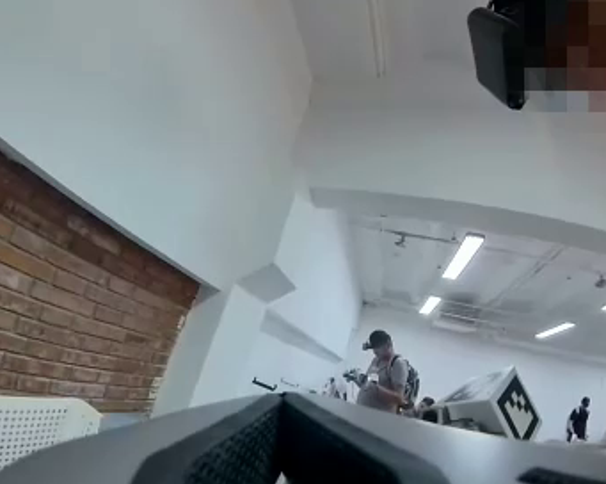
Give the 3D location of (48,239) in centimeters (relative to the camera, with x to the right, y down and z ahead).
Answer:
(-74.6, -2.3, 60.0)

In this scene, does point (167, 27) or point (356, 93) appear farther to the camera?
point (356, 93)

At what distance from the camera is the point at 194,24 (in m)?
0.831

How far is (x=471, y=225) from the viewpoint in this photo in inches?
55.09

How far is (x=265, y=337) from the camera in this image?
221.7 centimetres

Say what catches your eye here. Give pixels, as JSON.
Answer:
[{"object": "basket", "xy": [6, 438]}]

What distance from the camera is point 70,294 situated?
0.674 m

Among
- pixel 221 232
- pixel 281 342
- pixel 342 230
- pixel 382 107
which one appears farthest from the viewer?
pixel 342 230

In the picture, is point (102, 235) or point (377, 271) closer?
point (102, 235)

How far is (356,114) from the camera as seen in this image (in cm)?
172.4

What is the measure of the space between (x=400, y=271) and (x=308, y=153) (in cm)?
348.9

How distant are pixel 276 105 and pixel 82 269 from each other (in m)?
1.307

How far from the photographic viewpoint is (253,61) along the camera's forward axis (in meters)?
1.221

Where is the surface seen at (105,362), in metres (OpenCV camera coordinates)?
(-0.745, 0.446, 0.799)

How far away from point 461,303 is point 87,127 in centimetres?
623.0

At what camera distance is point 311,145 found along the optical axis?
1.679 m

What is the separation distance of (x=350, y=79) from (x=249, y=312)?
180.6 centimetres

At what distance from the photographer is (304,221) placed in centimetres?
155.2
